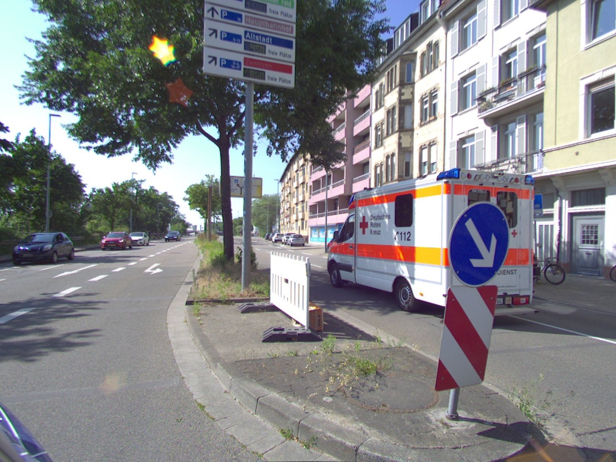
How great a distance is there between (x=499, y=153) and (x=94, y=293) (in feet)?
60.6

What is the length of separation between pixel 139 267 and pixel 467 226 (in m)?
16.8

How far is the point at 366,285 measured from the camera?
9371 millimetres

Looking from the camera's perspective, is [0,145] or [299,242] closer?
[0,145]

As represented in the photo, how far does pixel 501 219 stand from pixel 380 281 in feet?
20.3

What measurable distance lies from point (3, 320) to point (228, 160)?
31.4ft

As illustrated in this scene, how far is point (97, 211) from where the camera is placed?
46729mm

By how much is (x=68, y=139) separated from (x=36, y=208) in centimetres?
2358

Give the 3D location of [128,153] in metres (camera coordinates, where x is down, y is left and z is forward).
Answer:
(-3.05, 7.23, 15.51)

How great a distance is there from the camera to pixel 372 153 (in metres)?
33.7

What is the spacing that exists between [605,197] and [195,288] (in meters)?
8.43

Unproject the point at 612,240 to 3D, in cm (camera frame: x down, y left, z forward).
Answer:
(14, -459, 573)

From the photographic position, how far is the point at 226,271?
13.2 meters

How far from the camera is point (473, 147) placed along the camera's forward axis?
2370cm

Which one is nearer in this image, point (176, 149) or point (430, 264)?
point (430, 264)

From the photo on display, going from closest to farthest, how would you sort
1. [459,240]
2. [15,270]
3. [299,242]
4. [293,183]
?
[459,240], [15,270], [299,242], [293,183]

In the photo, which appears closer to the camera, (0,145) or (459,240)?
(459,240)

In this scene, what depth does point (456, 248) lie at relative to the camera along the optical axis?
2.51 meters

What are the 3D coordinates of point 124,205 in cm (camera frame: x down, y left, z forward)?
(-357, 2612, 5490)

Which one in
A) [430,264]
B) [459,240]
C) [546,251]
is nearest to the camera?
[459,240]

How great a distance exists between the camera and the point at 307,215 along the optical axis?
56495 mm

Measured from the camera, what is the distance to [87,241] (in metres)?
39.6

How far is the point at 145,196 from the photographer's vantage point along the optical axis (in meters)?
67.1
